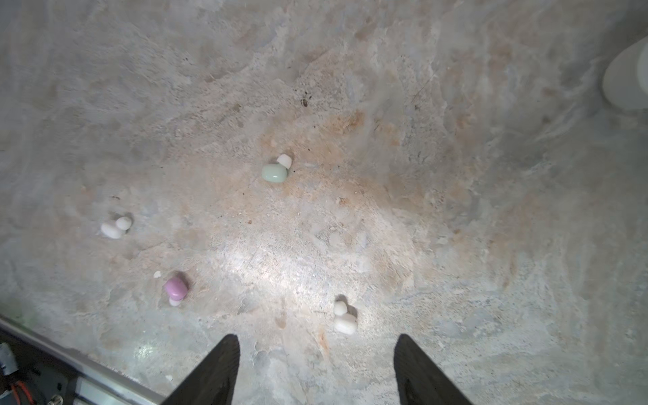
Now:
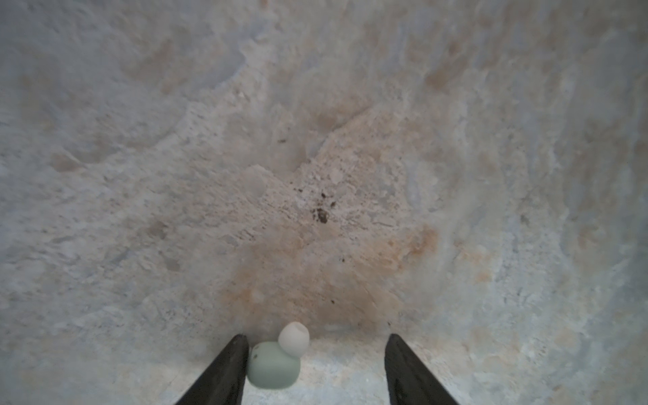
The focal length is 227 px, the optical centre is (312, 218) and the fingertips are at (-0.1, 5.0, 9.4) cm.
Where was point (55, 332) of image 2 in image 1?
[194, 152]
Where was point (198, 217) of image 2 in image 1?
[252, 102]
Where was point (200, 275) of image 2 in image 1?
[250, 130]
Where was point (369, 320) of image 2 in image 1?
[327, 163]
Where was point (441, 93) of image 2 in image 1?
[363, 41]
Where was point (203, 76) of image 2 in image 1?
[260, 42]
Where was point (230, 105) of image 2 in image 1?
[269, 53]
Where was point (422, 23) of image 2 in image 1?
[352, 10]
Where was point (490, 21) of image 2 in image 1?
[386, 5]
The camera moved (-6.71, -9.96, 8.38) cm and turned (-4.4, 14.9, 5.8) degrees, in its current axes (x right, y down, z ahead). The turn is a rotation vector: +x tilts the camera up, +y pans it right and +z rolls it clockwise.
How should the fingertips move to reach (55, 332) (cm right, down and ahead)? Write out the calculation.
In image 1: (194, 152)
Lens distortion: small, but non-square pixels can throw off triangulation
Depth by eye ≈ 8.8 cm
Right of the camera ≈ -10.0 cm
Down from the camera ≈ 4.1 cm
From the fingertips = (right, down, depth) - fingertips = (-10.0, 4.1, 8.8) - (-0.1, 5.0, 9.4) = (-9.9, -0.9, -0.6) cm
Would the fingertips close on that exact spot? no
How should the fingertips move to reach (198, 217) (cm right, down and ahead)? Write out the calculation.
In image 1: (252, 102)
Lens distortion: small, but non-square pixels can throw off triangulation
Depth by eye ≈ 8.4 cm
Right of the camera = (x - centre x) · depth / focal length = (198 - 312) · 8.4 / 227 = -4.2 cm
Down from the camera = (y - centre y) · depth / focal length = (217 - 218) · 8.4 / 227 = 0.0 cm
From the fingertips = (right, down, depth) - fingertips = (-4.2, 0.0, 8.4) - (-0.1, 5.0, 9.4) = (-4.1, -5.0, -1.0) cm
Would the fingertips close on that exact spot? no
